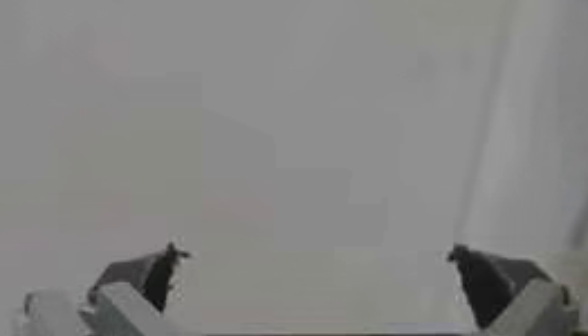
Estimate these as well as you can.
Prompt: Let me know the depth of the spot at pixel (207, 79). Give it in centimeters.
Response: 62.0 cm

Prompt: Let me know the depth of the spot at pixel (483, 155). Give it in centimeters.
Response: 59.4 cm

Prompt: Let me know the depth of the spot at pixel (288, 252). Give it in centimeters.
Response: 63.4 cm

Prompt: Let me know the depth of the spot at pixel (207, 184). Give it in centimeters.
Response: 62.5 cm

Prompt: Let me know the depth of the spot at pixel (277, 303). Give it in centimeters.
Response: 63.4 cm

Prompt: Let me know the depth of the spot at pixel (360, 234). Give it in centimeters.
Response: 64.1 cm

